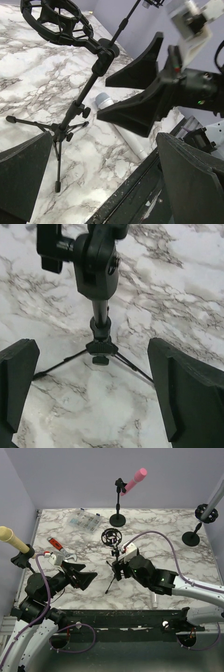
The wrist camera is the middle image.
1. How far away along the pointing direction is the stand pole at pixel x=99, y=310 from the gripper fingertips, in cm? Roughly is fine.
Something like 3 cm.
